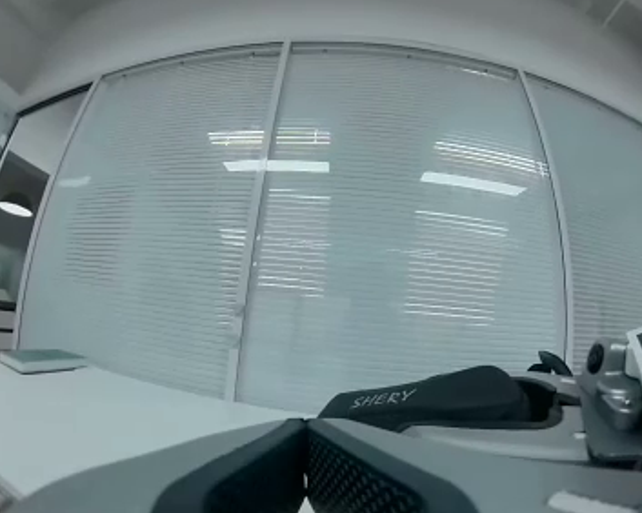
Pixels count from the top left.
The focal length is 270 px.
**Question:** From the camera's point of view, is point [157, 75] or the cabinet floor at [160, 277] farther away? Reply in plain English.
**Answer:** The camera can't see the cabinet floor from here.

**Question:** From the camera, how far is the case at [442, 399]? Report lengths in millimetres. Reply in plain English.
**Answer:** Approximately 139 mm.

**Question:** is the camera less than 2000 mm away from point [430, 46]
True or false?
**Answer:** True

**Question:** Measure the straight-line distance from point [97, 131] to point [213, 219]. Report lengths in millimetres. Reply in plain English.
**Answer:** Roughly 914 mm.

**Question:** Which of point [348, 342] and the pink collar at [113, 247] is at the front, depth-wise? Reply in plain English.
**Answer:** I can't spot any pink collar.

